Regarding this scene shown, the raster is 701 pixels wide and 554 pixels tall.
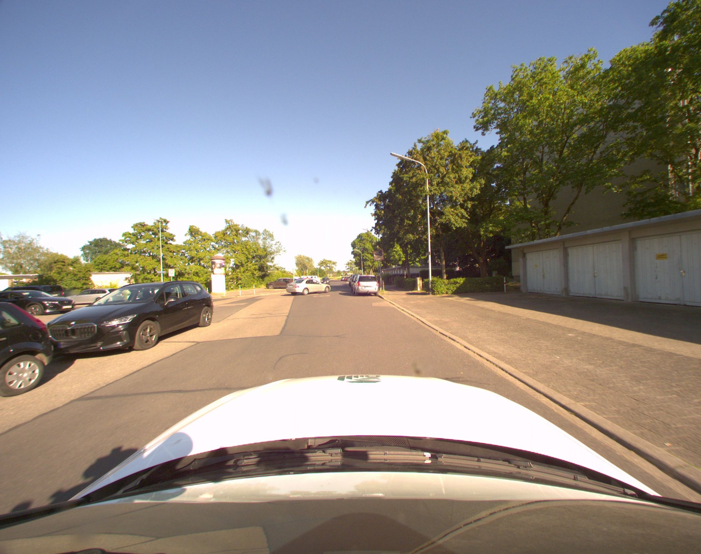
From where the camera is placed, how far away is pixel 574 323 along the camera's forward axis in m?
6.33

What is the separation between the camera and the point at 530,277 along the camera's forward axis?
1508cm

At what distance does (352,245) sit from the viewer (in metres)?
78.0

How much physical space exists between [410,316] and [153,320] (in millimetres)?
7195

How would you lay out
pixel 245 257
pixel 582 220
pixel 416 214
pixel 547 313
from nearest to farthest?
pixel 547 313 → pixel 416 214 → pixel 582 220 → pixel 245 257

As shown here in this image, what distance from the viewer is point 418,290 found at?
62.3 ft

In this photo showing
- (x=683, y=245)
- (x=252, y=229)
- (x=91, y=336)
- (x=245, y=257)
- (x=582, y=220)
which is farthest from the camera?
(x=252, y=229)

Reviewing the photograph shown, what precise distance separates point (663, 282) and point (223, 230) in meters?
39.9

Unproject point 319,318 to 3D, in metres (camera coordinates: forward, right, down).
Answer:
(8.84, -1.20, 1.43)

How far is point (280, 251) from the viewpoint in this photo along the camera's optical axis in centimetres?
4686

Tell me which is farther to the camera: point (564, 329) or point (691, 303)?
point (691, 303)

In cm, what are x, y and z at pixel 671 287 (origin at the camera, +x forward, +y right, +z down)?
(854, 1029, 38)

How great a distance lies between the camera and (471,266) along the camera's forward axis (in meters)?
60.5

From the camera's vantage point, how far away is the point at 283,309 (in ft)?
37.9

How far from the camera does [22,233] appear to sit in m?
56.3

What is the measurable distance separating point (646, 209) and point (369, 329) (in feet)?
76.2

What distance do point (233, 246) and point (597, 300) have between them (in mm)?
38127

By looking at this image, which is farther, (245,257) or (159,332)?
(245,257)

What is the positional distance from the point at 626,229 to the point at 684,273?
86.7 inches

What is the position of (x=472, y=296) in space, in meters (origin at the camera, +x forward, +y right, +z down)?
(13.38, 5.97, 1.03)

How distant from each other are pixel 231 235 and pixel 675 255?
3972 cm

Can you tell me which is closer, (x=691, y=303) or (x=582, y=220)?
(x=691, y=303)

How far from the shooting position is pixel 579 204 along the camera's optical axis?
22462 mm
